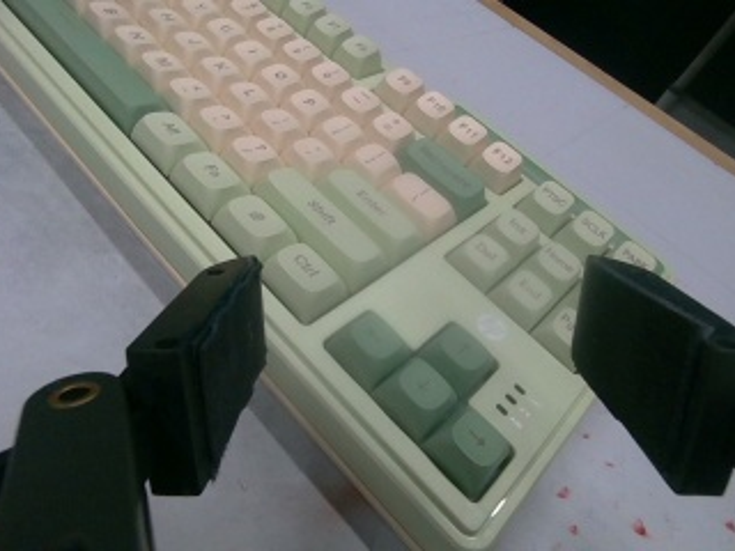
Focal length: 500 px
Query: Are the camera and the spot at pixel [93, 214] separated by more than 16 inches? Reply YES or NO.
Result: NO.
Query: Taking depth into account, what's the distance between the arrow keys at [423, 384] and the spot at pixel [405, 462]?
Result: 0.8 inches.
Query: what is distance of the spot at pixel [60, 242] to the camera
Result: 6.4 inches.
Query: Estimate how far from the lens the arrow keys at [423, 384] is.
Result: 5.2 inches.
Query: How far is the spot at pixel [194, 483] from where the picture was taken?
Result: 2.8 inches.
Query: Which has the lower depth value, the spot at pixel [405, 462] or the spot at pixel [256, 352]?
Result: The spot at pixel [256, 352].
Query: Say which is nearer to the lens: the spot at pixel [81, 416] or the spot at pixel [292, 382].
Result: The spot at pixel [81, 416].
